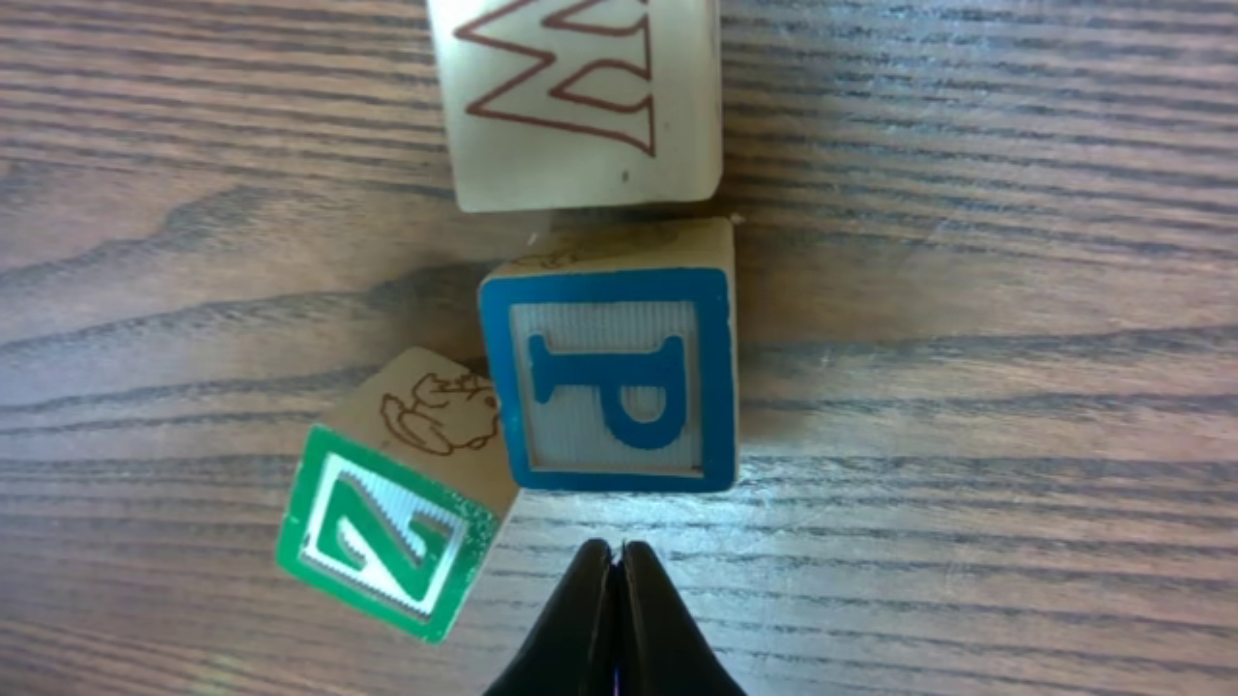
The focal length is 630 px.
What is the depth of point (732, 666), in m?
0.128
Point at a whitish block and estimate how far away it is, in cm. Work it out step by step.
Location: (583, 80)
Edge pixels: (446, 106), (719, 98)
Apparent size = √((719 − 446)² + (106 − 98)²) = 273 px
Actual size ≈ 2.9 cm
Depth = focal length × actual size / apparent size = 630 × 2.9 / 273 = 6.7 cm
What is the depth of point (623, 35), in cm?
6.3
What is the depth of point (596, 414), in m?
0.080
